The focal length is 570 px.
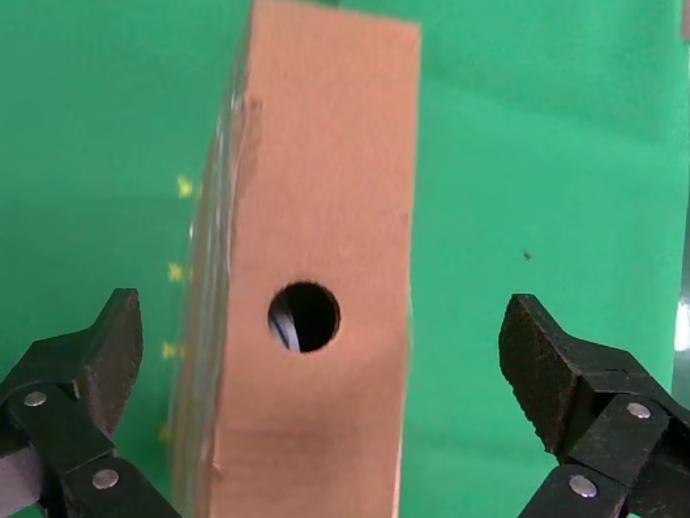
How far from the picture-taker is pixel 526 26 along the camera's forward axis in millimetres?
495

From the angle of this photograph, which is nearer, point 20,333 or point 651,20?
point 20,333

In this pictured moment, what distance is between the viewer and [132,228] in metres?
0.38

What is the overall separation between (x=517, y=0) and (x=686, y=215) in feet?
0.76

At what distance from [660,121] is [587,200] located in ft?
0.34

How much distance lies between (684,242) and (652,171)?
65 mm

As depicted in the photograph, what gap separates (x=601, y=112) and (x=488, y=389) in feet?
0.83

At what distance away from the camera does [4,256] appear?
0.35m

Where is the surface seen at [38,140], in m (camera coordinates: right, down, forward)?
(-0.206, -0.080, 0.365)

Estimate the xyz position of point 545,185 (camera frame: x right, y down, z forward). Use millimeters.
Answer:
(161, -59, 482)

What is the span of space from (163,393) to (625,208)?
399mm

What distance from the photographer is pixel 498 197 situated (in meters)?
0.47

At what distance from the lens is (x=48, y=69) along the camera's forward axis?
372mm

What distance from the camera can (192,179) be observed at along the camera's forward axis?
391 millimetres

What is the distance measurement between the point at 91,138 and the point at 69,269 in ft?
0.30

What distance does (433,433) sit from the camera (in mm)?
429

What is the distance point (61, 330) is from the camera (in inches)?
13.89

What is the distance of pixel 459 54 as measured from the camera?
0.47 meters

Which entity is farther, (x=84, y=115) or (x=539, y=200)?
(x=539, y=200)

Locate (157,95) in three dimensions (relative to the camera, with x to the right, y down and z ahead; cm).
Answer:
(-13.3, -11.4, 39.1)

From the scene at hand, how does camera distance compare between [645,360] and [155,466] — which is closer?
[155,466]
